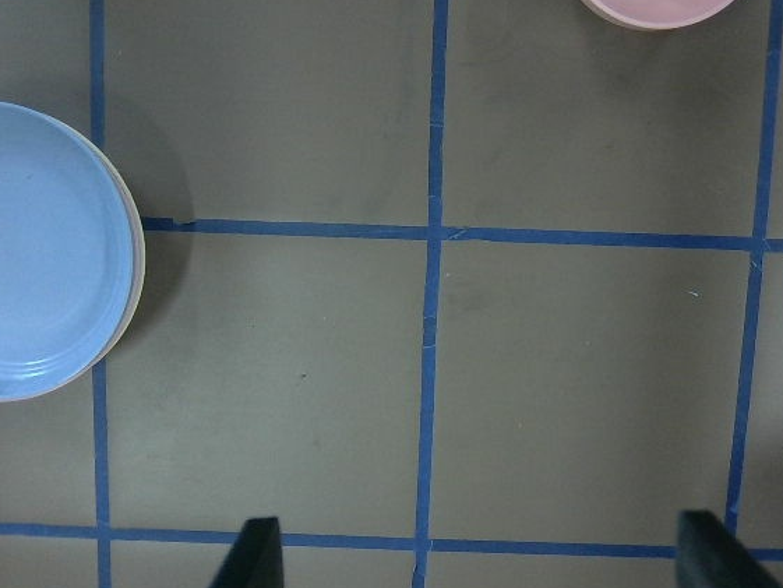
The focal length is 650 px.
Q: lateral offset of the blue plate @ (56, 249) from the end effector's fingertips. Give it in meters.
Best guess: 0.289m to the left.
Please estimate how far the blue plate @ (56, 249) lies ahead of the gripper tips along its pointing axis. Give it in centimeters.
32.3cm in the pointing direction.
